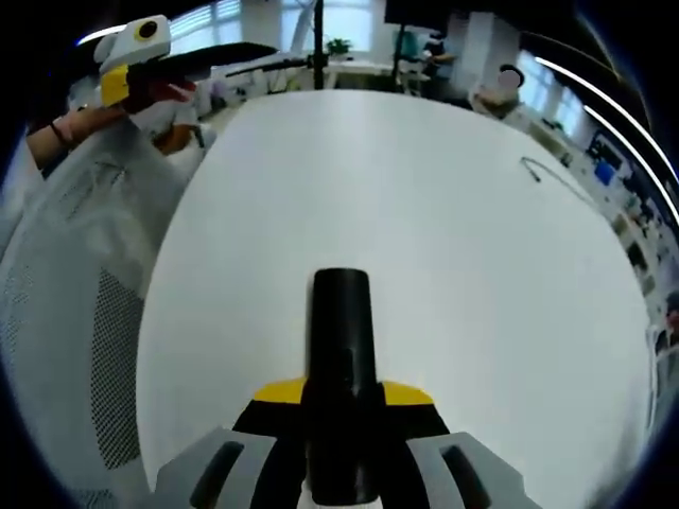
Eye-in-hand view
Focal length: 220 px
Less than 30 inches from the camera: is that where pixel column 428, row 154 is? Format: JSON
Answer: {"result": true}
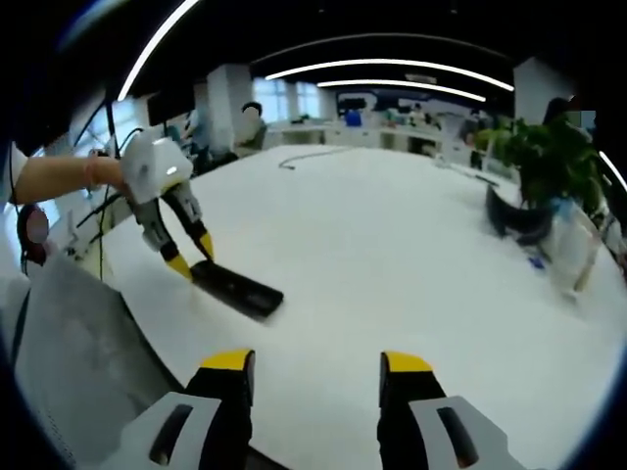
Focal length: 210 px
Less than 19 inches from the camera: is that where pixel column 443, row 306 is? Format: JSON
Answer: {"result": true}
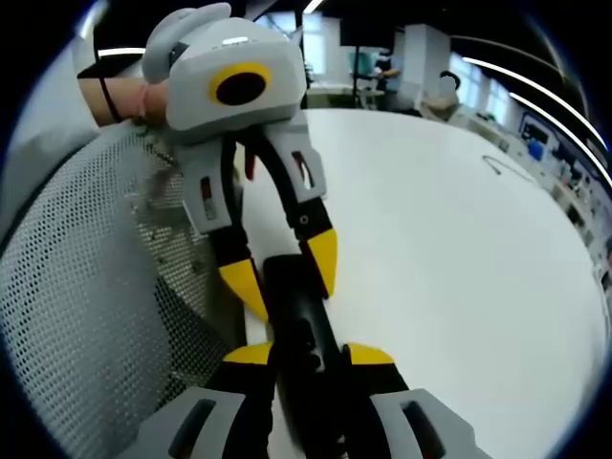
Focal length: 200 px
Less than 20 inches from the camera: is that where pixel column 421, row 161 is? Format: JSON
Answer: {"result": true}
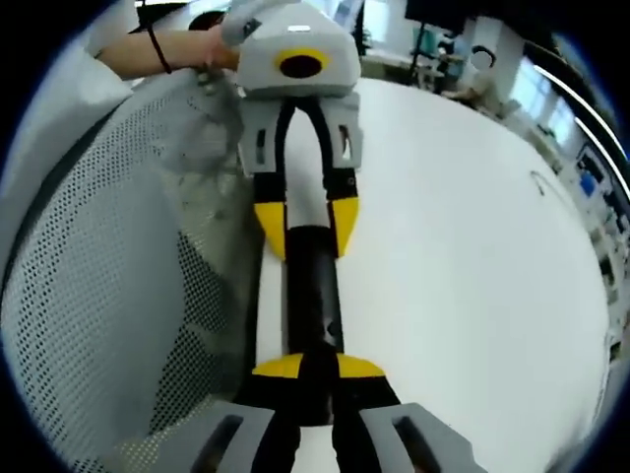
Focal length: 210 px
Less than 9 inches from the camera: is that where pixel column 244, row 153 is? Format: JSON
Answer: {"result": true}
